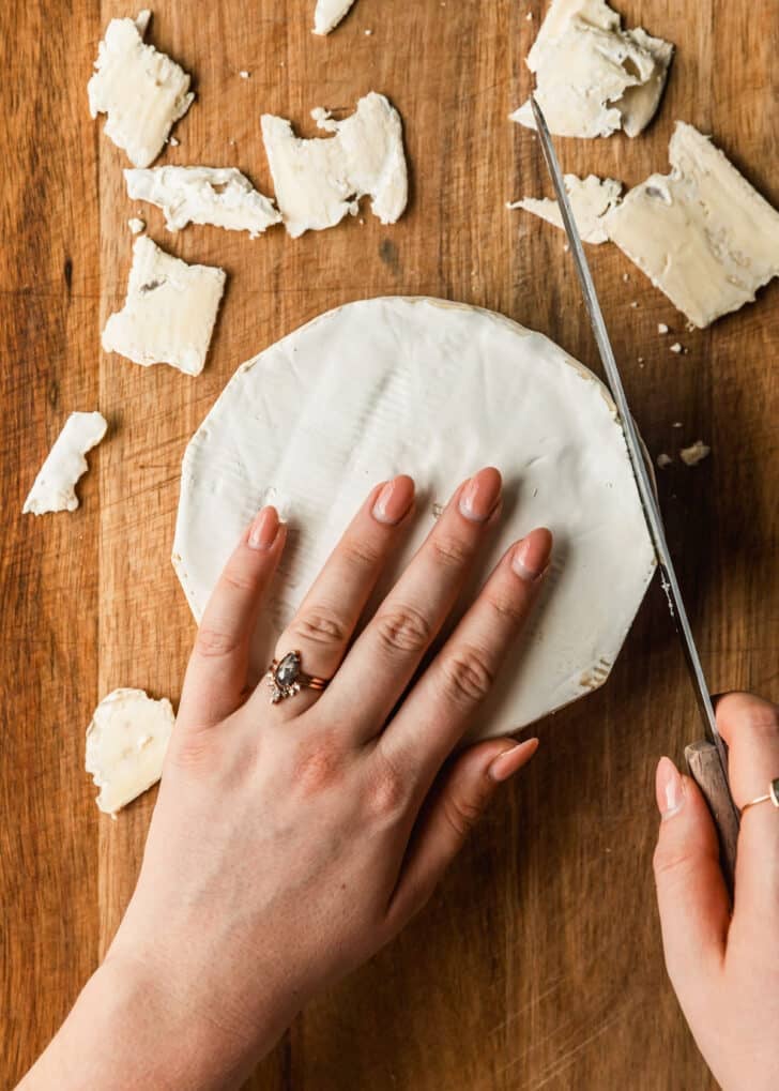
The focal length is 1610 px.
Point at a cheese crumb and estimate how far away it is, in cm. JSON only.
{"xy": [136, 91], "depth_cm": 50.7}
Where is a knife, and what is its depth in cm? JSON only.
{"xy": [711, 745], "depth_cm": 42.7}
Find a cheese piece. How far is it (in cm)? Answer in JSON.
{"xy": [436, 438], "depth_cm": 46.7}
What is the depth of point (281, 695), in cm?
45.7
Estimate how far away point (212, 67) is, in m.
0.510
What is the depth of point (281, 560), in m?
0.473
